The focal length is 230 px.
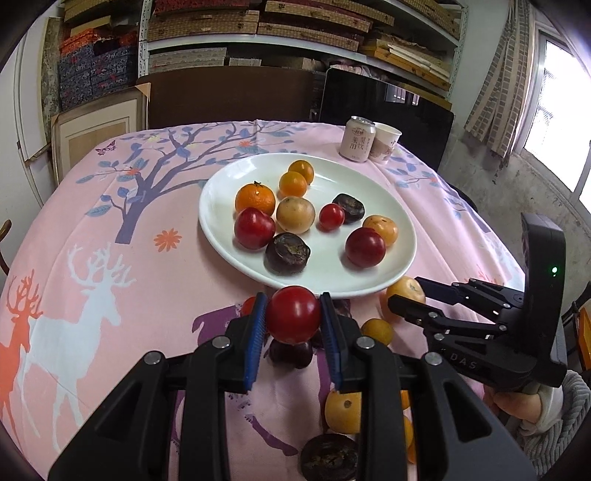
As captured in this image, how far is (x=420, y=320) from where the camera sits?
0.154 metres

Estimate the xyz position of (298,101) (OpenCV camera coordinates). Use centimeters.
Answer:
(3.5, -73.4, 100.9)

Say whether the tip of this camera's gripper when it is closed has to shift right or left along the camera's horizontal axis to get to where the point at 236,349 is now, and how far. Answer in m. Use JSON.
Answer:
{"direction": "left", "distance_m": 0.020}

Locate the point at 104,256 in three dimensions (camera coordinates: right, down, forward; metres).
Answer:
(-0.211, 0.014, 0.192)

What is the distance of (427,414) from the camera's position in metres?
0.044

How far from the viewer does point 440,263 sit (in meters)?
0.265

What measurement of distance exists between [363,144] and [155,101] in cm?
100.2

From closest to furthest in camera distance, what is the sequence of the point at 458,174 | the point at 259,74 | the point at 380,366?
the point at 380,366, the point at 259,74, the point at 458,174

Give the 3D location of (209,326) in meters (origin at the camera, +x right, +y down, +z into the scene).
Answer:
(-0.068, 0.069, 0.172)

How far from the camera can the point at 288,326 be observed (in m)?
0.099

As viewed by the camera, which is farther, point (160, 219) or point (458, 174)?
point (458, 174)

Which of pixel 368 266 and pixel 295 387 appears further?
pixel 368 266

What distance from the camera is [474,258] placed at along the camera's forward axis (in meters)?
0.278

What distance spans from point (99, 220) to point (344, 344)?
0.324 meters

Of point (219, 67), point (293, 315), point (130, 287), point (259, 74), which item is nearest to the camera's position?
point (293, 315)

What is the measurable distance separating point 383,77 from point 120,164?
1.476 metres

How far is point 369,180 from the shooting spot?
32.9 centimetres

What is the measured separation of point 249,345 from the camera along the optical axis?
76 mm

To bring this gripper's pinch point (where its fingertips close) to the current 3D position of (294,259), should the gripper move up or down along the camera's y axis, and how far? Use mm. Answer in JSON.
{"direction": "up", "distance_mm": 22}

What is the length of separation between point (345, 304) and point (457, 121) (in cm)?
171.3

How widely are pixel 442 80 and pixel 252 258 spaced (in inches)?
66.18

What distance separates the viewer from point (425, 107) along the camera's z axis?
1.030 m

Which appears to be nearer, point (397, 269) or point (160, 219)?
point (397, 269)

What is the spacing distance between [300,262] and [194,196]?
0.593 ft

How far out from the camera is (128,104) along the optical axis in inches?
28.11

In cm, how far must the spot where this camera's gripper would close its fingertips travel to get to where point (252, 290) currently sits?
8.2

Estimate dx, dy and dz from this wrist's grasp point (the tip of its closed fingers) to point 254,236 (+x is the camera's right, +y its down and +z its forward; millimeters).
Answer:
(-33, -42, 74)
